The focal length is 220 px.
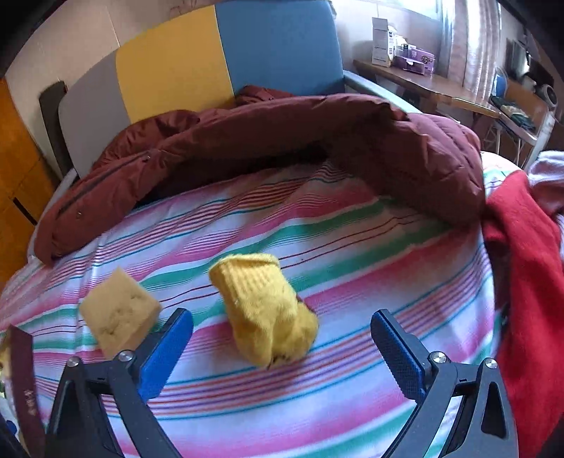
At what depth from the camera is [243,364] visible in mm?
140

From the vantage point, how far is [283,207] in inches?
8.02

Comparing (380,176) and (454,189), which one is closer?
(454,189)

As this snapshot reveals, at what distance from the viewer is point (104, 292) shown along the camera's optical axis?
135 mm

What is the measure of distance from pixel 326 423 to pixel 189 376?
0.353ft

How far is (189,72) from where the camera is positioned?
466 millimetres

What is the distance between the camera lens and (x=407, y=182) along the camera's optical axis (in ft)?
0.53

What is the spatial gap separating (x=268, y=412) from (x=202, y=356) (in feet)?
0.21

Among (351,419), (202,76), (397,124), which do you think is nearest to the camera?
(351,419)

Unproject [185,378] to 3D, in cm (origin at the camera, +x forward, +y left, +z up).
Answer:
(13.4, 7.5, -10.3)

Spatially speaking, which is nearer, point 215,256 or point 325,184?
point 215,256

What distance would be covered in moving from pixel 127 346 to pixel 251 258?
0.13 m

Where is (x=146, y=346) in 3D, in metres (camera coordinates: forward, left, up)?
(0.070, 0.056, -0.041)

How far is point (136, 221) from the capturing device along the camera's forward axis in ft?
0.76

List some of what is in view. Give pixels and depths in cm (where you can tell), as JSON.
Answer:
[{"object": "rolled yellow sock", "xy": [268, 310], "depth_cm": 10.7}, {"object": "maroon jacket", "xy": [282, 140], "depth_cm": 19.6}, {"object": "dark booklet", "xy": [22, 380]}, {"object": "yellow sponge block", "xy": [117, 311], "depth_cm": 13.3}]

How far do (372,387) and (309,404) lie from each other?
0.05m

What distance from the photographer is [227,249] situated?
7.51 inches

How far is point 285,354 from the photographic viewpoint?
4.53 inches
